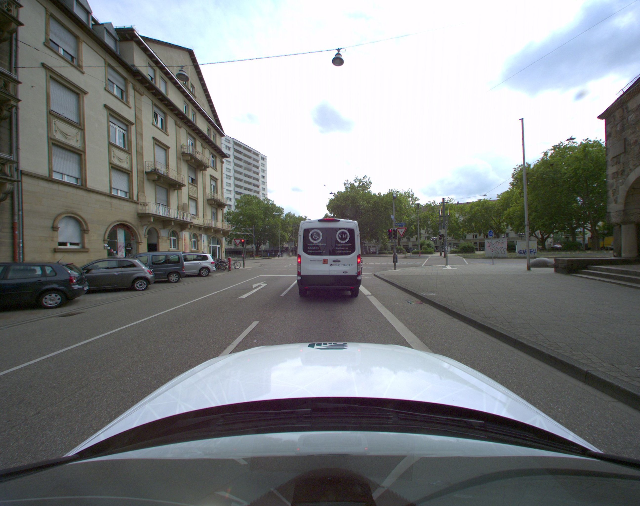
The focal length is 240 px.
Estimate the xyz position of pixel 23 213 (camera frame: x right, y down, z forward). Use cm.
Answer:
(-1452, -180, 1155)

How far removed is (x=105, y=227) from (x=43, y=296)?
1040 centimetres

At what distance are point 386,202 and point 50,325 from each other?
59789 mm

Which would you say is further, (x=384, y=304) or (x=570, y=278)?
(x=570, y=278)

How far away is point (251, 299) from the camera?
7.87 meters

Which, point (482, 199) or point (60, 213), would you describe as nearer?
point (60, 213)

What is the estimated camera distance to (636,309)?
15.5 ft

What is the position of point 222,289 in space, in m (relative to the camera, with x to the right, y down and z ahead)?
(-4.60, 1.67, 10.81)

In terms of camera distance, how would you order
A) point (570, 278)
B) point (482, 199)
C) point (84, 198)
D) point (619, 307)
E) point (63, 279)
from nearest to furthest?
1. point (619, 307)
2. point (63, 279)
3. point (570, 278)
4. point (84, 198)
5. point (482, 199)

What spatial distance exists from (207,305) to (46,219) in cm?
1257

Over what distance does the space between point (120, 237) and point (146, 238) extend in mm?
1928

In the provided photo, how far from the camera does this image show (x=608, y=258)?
31.1 feet

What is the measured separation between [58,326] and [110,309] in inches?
68.3

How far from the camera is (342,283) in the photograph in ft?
23.5

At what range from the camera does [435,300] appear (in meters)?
6.64

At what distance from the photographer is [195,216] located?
27.5 metres

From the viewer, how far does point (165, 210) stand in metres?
22.4

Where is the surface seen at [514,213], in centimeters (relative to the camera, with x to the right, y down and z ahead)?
(4008, -786, 5061)

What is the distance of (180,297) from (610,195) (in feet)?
58.4

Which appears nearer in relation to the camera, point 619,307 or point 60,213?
point 619,307

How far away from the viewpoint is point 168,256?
13.7 meters

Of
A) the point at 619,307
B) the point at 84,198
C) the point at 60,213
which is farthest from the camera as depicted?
the point at 84,198

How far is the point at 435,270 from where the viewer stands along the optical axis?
1525cm
